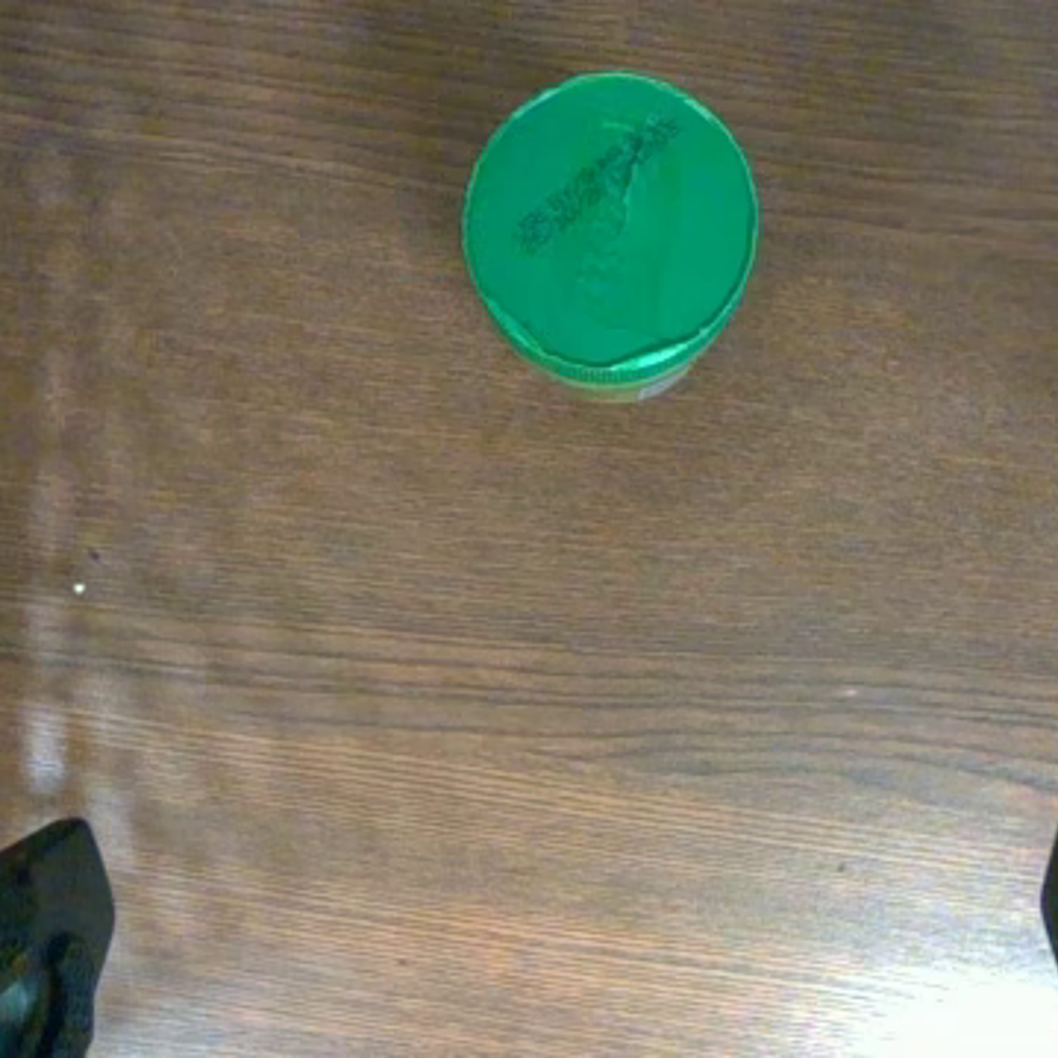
How wide is the green-lidded jar where the fingers would close on it (cm)? Format: JSON
Answer:
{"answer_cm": 6.5}
How far off is the green-lidded jar from whoever took this picture (cm)? Format: JSON
Answer:
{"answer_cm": 21.0}
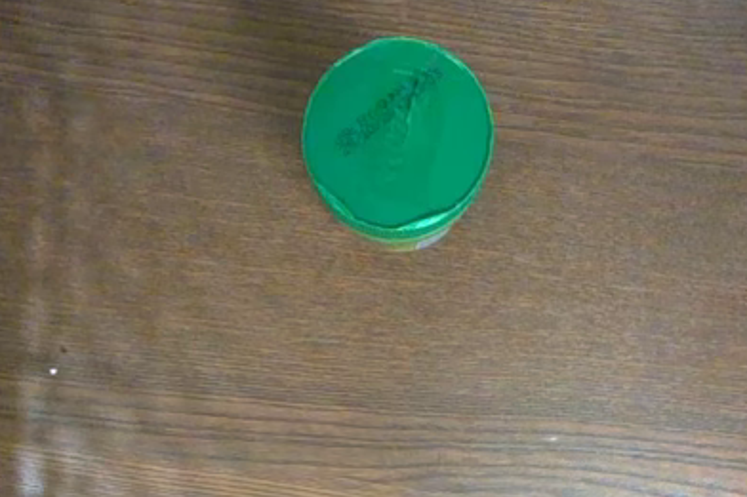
How far off is the green-lidded jar from whoever took this picture (cm)? Format: JSON
Answer:
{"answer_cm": 21.0}
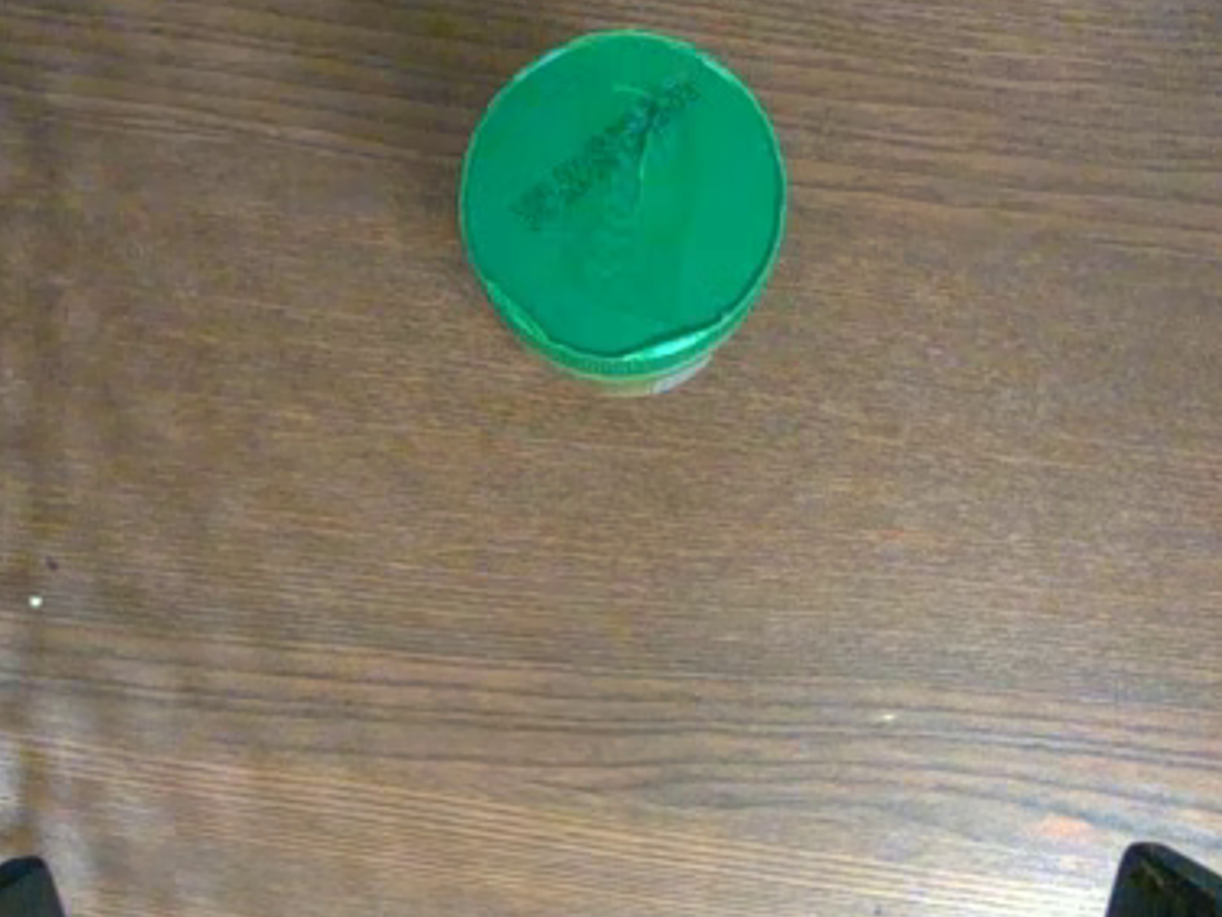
How far off is the green-lidded jar from whoever took this picture (cm)? Format: JSON
Answer:
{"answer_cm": 21.0}
